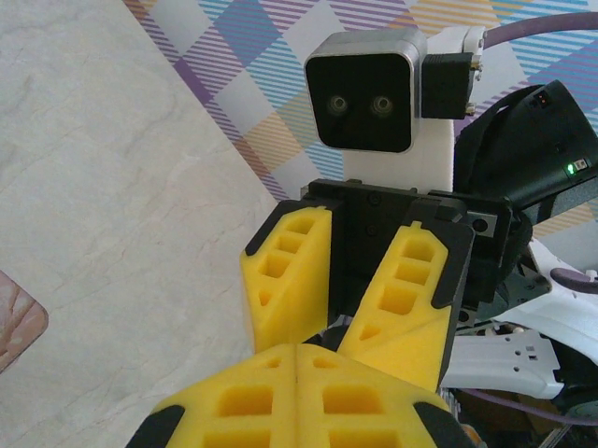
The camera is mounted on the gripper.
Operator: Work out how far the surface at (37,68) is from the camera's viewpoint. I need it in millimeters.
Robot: The camera is 420 millimeters from the surface at (37,68).
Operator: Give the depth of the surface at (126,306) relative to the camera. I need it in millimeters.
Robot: The depth is 393 millimeters.
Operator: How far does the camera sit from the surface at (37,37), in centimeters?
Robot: 43.5 centimeters, roughly.
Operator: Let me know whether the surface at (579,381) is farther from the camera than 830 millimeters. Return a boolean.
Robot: false
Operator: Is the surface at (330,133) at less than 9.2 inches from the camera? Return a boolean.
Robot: true
